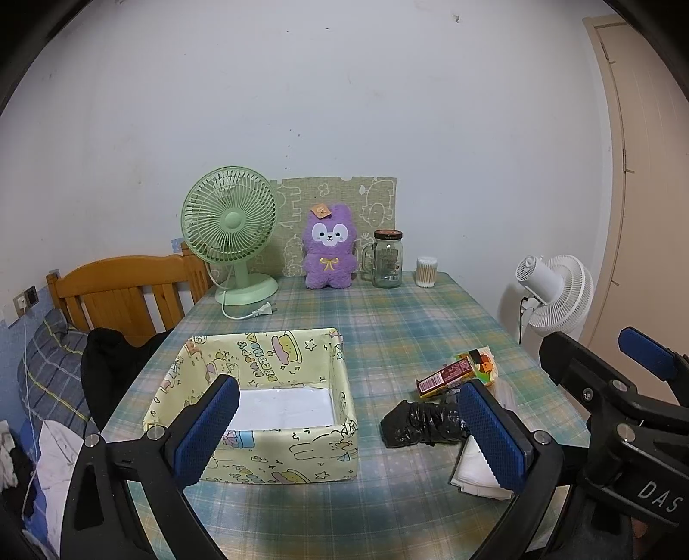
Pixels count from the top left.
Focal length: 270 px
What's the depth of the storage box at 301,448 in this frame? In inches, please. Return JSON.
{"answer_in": 7.4}
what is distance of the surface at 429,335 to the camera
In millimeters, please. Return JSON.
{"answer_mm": 476}
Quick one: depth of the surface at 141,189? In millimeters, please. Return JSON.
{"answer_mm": 590}
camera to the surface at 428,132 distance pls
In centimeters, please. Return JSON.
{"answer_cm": 61.5}
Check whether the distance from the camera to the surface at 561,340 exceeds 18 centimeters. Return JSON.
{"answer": false}
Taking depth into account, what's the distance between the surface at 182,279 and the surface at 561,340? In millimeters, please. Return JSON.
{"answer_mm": 863}
